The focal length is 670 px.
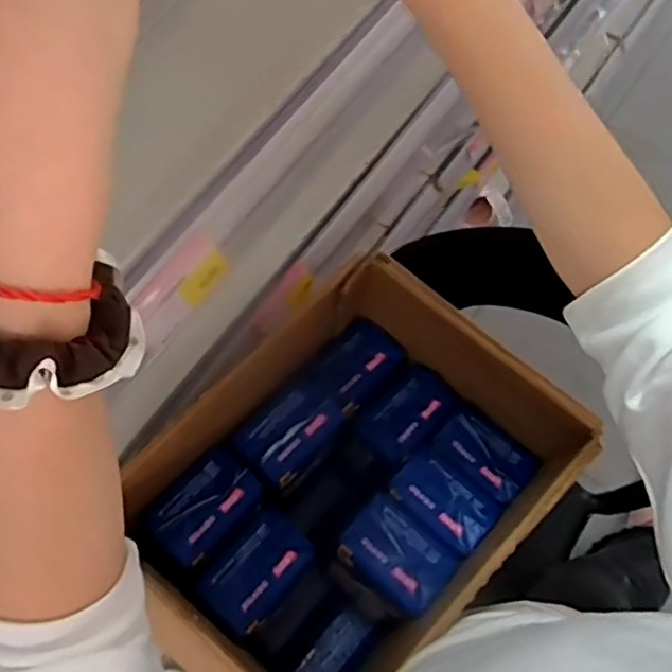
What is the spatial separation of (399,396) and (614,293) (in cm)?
28.7

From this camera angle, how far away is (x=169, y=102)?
0.46 metres

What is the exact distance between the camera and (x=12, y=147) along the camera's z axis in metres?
0.16

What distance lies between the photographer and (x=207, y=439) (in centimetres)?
51.4

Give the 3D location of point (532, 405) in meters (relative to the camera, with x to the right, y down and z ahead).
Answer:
(0.163, 0.057, 0.554)

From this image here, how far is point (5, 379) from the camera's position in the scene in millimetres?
175

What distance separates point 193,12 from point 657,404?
0.37 meters

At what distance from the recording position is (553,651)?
0.974 feet

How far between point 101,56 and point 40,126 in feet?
0.07

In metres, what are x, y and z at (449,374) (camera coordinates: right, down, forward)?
(0.104, 0.035, 0.613)

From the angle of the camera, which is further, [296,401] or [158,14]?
[296,401]

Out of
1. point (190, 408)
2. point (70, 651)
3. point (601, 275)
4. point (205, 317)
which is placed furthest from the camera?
point (205, 317)

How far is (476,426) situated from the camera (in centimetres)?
60.7

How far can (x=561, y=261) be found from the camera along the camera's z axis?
0.36 m

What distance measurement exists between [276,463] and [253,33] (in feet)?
1.07

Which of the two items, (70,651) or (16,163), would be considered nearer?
(16,163)

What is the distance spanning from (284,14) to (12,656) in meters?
0.39

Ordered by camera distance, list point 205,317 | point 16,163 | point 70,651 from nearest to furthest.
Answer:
point 16,163 < point 70,651 < point 205,317

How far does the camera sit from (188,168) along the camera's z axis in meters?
0.47

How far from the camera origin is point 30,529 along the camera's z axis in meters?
0.22

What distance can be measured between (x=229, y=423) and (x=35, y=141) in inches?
15.37

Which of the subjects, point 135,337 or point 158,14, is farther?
point 158,14

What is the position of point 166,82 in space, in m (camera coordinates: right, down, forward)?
(-0.114, -0.172, 0.453)
